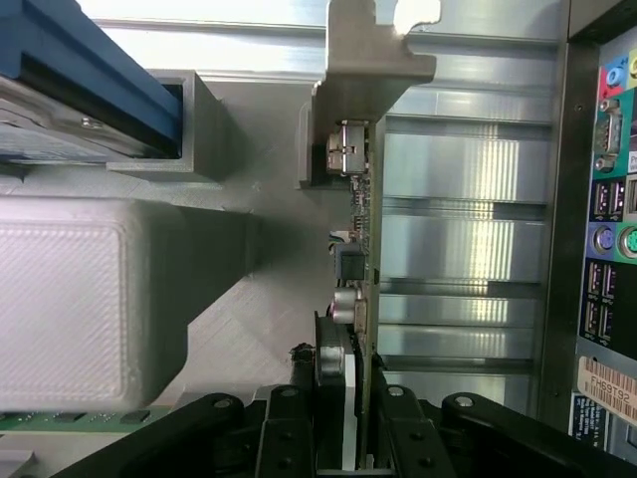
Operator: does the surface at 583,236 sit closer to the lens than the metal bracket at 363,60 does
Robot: no
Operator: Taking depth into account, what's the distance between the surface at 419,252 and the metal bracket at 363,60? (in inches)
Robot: about 5 inches
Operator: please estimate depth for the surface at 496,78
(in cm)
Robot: about 19 centimetres
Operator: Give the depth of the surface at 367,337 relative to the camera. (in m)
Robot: about 0.12 metres
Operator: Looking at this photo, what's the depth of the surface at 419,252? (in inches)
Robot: about 8 inches
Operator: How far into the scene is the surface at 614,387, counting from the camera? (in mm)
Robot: about 158 millimetres
